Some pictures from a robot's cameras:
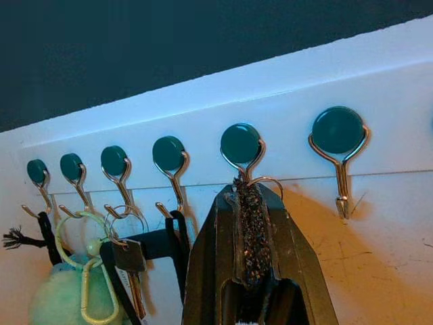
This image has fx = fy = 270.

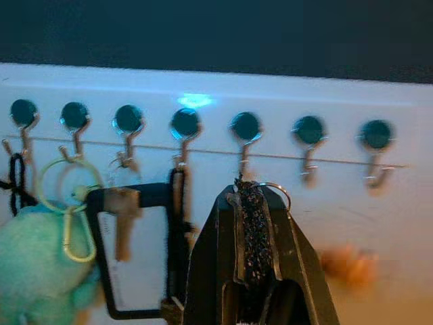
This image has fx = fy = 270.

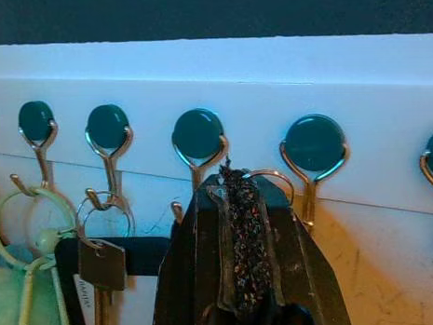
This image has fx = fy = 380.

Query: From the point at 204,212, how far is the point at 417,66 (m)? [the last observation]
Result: The direct distance between the point at 204,212 and the point at 417,66 works out to 0.078 m.
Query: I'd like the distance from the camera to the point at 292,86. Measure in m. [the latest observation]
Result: From the lens, the point at 292,86 is about 0.125 m away.
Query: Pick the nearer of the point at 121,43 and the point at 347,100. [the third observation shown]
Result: Checking the point at 121,43 against the point at 347,100, the one with less depth is the point at 347,100.
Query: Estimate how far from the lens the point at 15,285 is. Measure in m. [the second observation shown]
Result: The point at 15,285 has a depth from the camera of 0.170 m.
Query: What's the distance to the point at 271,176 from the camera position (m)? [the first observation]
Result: Along the camera's viewing axis, the point at 271,176 is 0.124 m out.
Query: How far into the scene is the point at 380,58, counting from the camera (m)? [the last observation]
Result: Seen from the camera, the point at 380,58 lies at a depth of 0.115 m.
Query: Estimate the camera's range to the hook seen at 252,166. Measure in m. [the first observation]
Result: In camera coordinates, the hook seen at 252,166 has a depth of 0.127 m.
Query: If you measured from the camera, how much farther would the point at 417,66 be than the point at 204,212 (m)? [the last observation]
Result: Depth-wise, the point at 417,66 exceeds the point at 204,212 by 0.022 m.
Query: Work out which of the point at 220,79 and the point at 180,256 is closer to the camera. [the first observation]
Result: Measured from the camera, the closer of the point at 220,79 and the point at 180,256 is the point at 220,79.
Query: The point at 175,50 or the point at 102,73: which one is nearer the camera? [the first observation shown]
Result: Weighing the point at 175,50 against the point at 102,73 for camera distance, the nearer is the point at 175,50.
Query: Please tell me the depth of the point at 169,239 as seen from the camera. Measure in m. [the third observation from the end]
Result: The estimated depth of the point at 169,239 from the camera is 0.151 m.
